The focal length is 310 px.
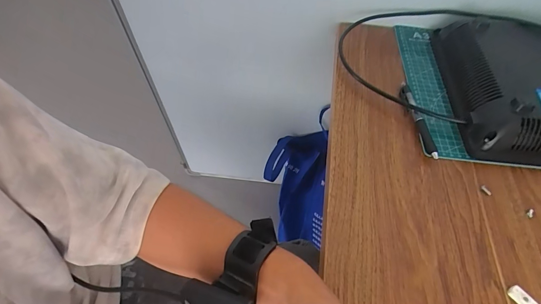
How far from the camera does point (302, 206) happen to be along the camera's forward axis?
0.987 meters

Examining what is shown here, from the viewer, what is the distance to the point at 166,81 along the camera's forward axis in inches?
37.87

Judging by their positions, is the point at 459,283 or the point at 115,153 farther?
the point at 115,153

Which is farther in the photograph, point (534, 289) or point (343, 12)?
point (343, 12)

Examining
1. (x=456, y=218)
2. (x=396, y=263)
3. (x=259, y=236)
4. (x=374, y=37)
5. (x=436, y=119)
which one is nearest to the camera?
(x=259, y=236)

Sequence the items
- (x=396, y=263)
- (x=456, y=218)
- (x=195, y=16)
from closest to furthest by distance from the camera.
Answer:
(x=396, y=263) → (x=456, y=218) → (x=195, y=16)

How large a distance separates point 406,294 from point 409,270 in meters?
0.024

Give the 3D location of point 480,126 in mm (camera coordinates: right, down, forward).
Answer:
(266, -32, 387)

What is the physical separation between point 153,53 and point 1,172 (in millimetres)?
743

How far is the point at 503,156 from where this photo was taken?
1.251 feet

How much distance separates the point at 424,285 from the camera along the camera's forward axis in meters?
0.292

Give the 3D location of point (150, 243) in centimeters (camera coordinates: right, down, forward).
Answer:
(-11.8, 9.0, 30.7)

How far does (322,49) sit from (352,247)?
0.496m

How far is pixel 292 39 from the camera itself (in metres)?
0.656

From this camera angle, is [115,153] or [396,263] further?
[115,153]

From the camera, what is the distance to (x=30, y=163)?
0.756 ft

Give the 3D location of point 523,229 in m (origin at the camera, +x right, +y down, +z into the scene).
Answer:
(0.276, 0.085, 0.330)

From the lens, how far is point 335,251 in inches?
12.16

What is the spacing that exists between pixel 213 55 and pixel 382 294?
0.652 meters

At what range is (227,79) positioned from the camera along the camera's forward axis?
2.899ft

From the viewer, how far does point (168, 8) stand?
0.678 meters

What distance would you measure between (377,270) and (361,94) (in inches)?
9.94

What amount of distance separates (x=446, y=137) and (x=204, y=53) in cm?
58.9
